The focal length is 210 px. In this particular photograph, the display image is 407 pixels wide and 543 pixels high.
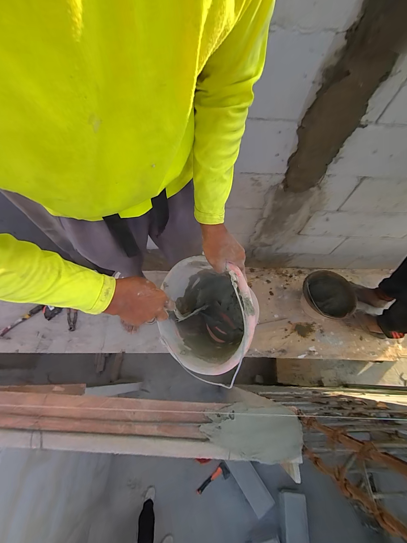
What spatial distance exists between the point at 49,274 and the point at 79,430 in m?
0.431

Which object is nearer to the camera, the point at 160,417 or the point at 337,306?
the point at 160,417

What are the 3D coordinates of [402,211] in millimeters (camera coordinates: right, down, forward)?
(985, -298, 1057)

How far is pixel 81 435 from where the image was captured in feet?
1.623

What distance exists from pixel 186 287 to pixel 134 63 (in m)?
0.446

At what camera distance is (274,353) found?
3.424 feet

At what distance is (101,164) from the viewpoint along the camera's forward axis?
0.689ft

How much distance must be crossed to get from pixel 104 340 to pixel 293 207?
1131mm

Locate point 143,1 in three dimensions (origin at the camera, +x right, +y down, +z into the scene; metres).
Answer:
(-0.037, -0.166, 0.132)

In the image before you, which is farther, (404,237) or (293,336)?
(404,237)

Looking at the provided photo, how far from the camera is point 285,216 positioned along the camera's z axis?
1107 millimetres

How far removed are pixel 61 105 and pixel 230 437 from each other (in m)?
0.620

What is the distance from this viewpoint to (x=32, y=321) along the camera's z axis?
1.053 m

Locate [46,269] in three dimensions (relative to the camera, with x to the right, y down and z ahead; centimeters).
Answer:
(-21.1, -0.3, 28.7)

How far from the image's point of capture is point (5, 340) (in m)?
1.012

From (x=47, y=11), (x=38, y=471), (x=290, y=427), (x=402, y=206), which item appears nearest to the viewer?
(x=47, y=11)

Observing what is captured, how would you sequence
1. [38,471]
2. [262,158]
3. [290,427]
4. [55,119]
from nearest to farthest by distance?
1. [55,119]
2. [290,427]
3. [262,158]
4. [38,471]

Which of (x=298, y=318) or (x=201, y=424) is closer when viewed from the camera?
(x=201, y=424)

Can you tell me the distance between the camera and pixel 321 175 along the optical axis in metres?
0.893

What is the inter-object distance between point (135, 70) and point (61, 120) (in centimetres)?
6.7

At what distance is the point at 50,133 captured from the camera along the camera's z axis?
0.158m

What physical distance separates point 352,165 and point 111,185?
0.968 m

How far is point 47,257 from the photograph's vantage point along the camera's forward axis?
298mm
